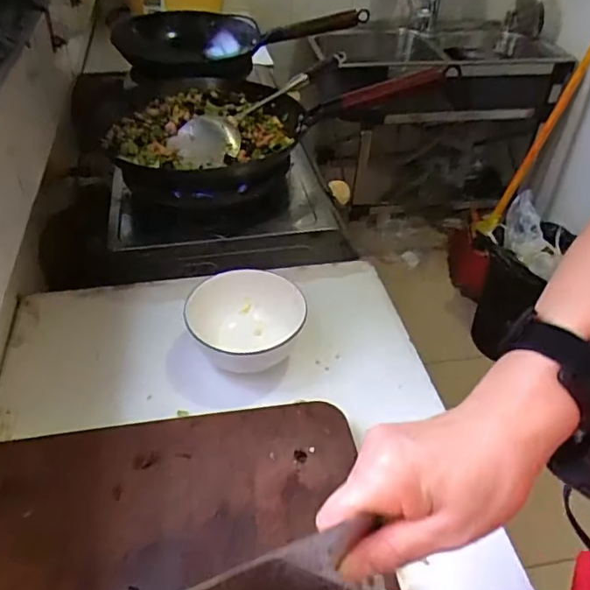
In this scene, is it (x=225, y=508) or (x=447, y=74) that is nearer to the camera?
(x=225, y=508)

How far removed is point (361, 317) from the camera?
2.316 feet

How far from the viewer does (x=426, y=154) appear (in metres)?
2.31

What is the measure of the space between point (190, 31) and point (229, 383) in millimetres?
872

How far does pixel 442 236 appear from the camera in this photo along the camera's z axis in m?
2.44

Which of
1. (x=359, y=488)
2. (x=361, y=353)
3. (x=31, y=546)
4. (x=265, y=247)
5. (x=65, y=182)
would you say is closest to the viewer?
(x=359, y=488)

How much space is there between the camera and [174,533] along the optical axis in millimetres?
452

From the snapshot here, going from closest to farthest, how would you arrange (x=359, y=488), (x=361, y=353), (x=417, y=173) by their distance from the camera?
1. (x=359, y=488)
2. (x=361, y=353)
3. (x=417, y=173)

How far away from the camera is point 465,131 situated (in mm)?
2263

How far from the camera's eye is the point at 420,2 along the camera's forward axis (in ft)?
7.21

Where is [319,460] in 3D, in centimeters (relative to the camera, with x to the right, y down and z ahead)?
(2.1, 14.8, 50.5)

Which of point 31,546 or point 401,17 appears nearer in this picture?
point 31,546

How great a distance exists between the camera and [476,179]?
8.597 feet

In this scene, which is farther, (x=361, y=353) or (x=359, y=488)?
(x=361, y=353)

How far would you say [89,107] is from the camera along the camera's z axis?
105.1 cm

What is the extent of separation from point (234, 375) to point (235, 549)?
0.19 m

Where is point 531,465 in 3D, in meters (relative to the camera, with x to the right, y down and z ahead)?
(0.121, 0.087, 0.292)

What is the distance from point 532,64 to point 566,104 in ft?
0.59

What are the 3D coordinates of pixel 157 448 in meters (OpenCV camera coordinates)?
(-0.124, 0.138, 0.505)

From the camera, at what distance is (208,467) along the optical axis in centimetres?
49.6

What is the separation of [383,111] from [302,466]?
1.50 meters

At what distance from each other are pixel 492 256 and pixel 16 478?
1456mm

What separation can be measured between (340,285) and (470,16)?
2077mm
